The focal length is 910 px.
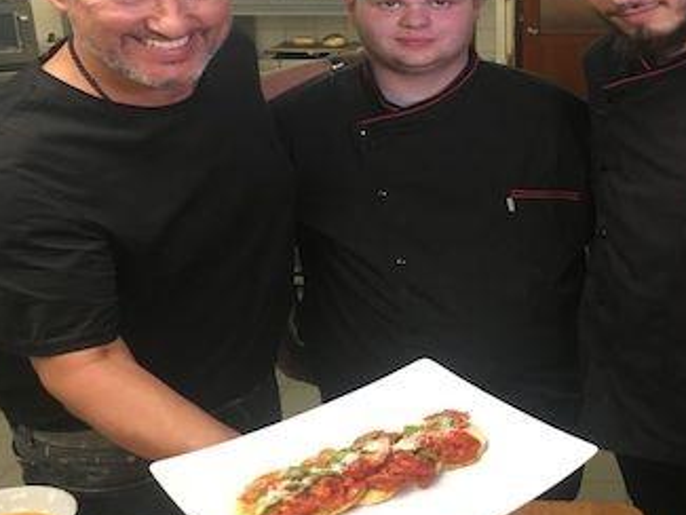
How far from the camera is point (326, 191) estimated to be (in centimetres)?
158

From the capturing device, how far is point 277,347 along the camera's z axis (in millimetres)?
1609

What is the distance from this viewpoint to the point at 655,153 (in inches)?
52.4

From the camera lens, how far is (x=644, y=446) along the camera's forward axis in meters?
1.46

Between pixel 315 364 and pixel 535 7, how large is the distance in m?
5.56

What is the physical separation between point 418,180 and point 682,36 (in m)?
0.49

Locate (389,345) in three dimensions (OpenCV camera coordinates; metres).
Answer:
(0.08, 0.15, 1.58)

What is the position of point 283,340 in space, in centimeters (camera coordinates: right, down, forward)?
(-11, 16, 180)

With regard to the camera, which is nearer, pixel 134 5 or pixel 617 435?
pixel 134 5

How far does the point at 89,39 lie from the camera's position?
124 cm

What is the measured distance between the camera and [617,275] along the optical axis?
141cm

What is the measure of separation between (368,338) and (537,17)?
5.62 meters

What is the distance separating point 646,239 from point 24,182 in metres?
0.88

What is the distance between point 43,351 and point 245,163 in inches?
15.7

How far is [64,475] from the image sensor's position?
1555mm

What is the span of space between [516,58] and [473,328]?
18.8 feet

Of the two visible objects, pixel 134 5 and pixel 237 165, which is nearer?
pixel 134 5

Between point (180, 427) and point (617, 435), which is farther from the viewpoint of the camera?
point (617, 435)

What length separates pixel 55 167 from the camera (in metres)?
1.26

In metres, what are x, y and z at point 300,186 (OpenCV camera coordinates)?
(-0.07, -0.12, 1.60)

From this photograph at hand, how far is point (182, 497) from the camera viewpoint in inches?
39.7
